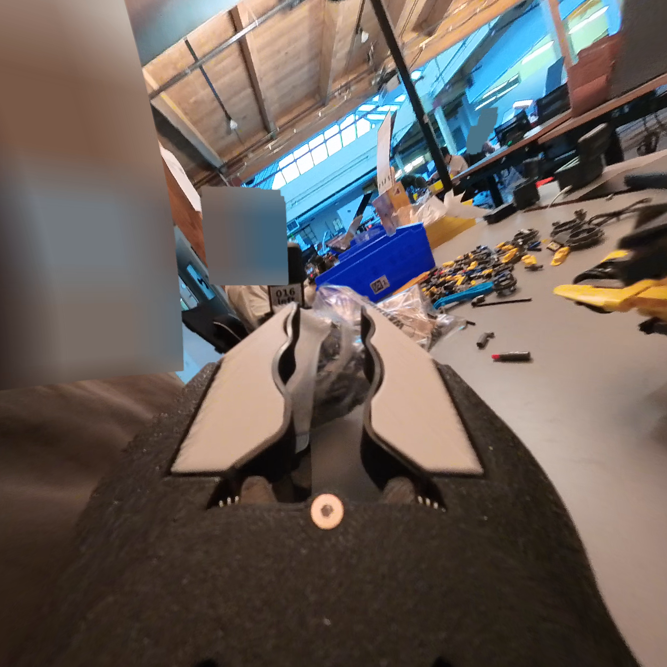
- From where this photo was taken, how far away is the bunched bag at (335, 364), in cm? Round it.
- 16 cm
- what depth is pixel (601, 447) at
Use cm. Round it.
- 16 cm
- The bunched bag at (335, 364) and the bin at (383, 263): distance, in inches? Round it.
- 20 in
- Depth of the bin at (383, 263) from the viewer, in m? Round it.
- 0.63 m
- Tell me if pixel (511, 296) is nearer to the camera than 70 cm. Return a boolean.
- True
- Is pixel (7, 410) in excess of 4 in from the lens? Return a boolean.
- True
